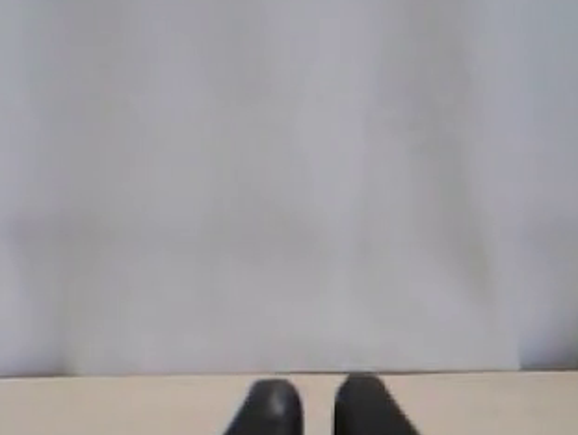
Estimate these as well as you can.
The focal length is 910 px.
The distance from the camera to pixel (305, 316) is 66.7 cm.
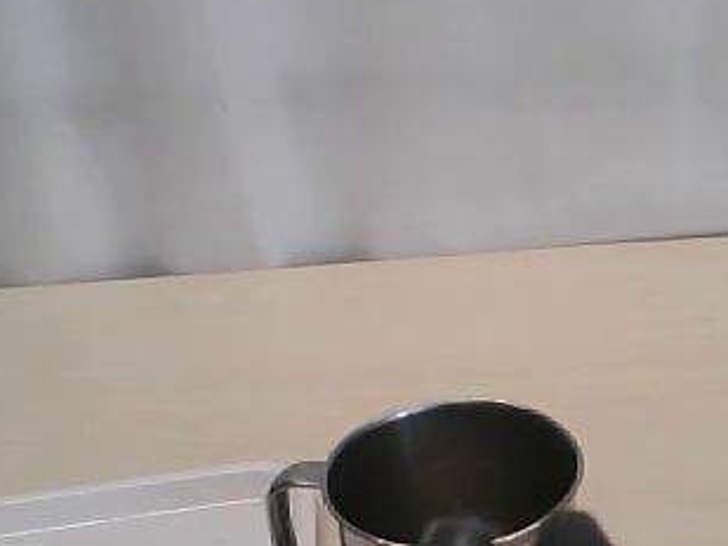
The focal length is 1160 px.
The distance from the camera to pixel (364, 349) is 62.0 cm.
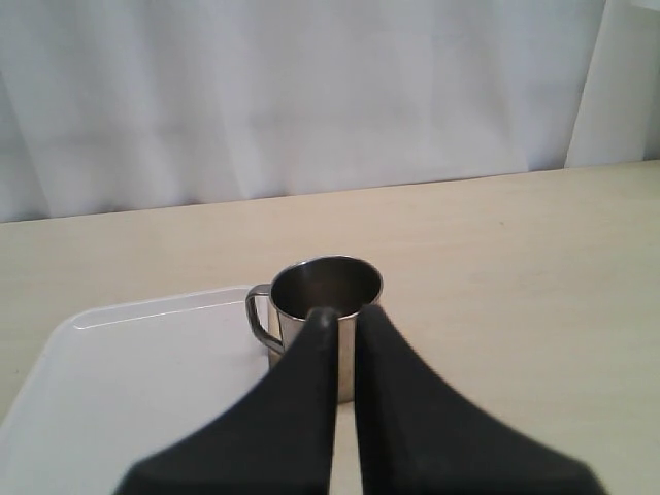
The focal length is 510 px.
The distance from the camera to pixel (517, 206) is 63.2 cm.
